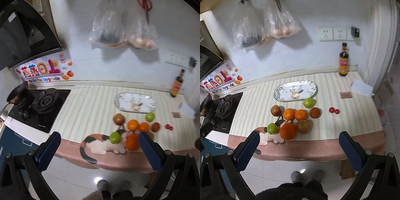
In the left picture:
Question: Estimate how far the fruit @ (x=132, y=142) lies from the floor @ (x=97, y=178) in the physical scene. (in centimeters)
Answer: 89.5 centimeters

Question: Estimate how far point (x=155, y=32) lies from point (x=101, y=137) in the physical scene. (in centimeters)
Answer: 61.3 centimeters

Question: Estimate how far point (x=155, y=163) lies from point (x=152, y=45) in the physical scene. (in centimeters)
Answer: 50.4 centimeters

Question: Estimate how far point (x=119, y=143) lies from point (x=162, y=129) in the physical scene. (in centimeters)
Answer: 27.2 centimeters

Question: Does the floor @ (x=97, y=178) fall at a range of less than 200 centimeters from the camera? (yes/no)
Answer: Yes

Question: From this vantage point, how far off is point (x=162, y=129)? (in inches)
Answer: 17.4 inches

